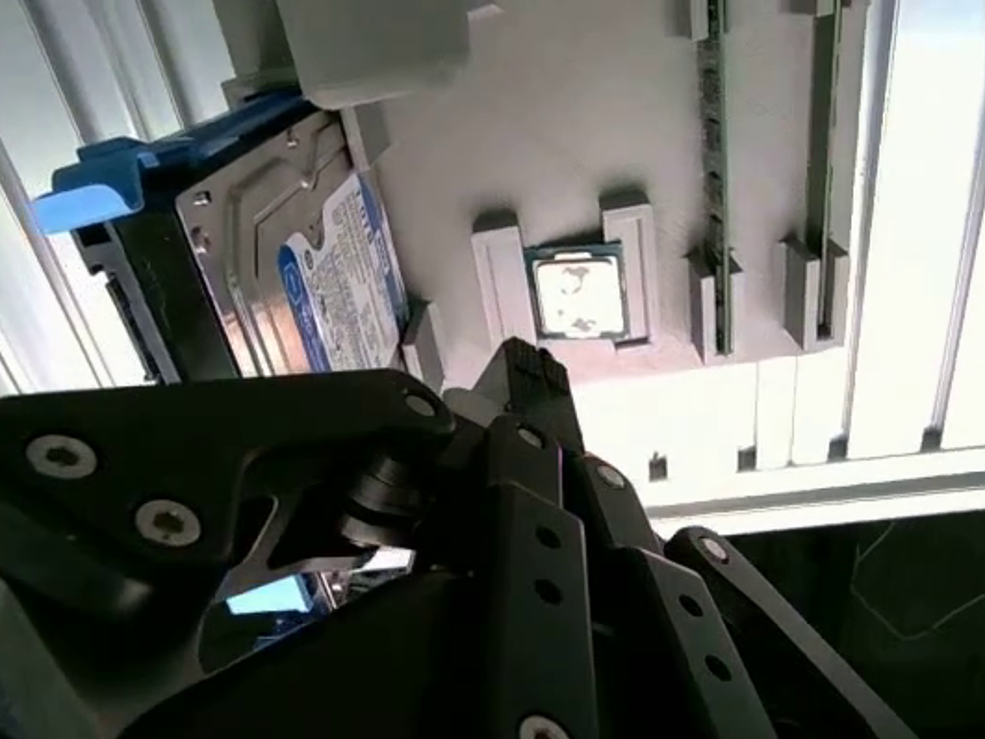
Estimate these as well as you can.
Suppose the disk gets carried past the square processor chip located at (575, 296) to its far side. Would it go left or right across the image? Answer: right
To line the square processor chip located at (575, 296) up horizontally with the disk in the image, which way should it slide, left or right? Answer: left
